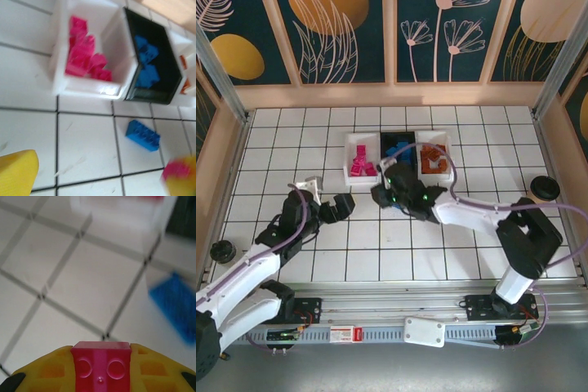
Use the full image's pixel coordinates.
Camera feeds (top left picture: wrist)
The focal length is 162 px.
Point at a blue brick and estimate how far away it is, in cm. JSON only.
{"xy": [143, 134], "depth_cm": 28.4}
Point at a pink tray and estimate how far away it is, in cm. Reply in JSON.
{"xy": [59, 61], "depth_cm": 20.5}
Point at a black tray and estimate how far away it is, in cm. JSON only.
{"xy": [164, 61], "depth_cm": 36.9}
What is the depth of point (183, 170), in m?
0.19
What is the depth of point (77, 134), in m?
0.24
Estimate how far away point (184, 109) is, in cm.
42.6
